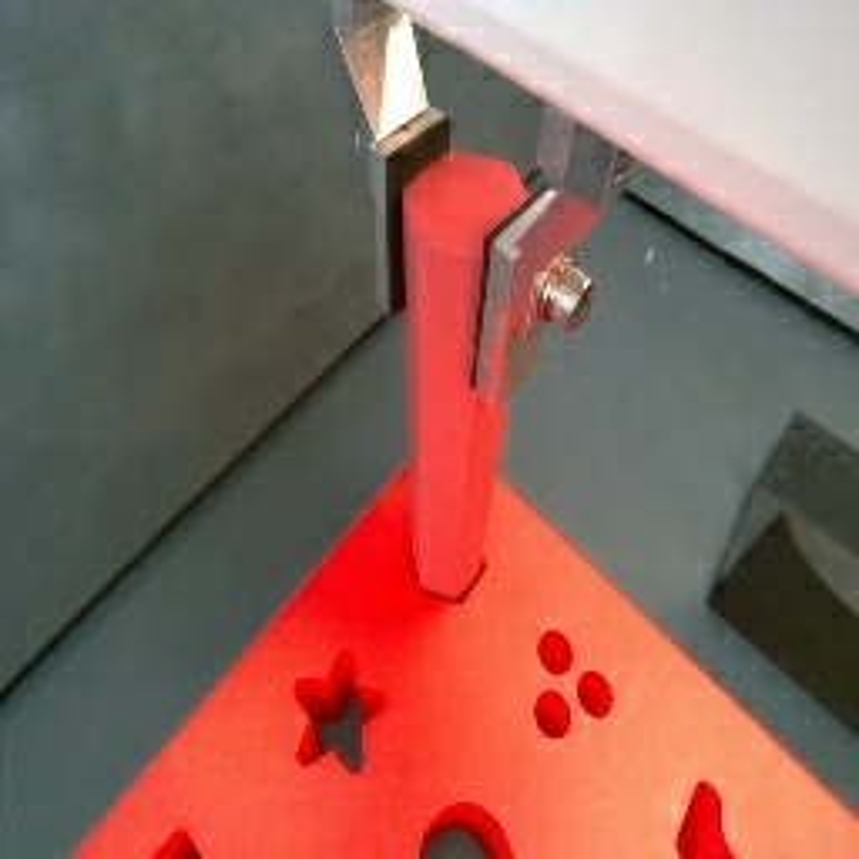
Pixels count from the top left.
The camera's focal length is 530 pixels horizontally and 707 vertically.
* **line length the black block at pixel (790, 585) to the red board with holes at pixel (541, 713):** 13.1 cm
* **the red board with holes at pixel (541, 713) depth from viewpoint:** 22.6 cm
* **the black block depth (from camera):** 24.8 cm
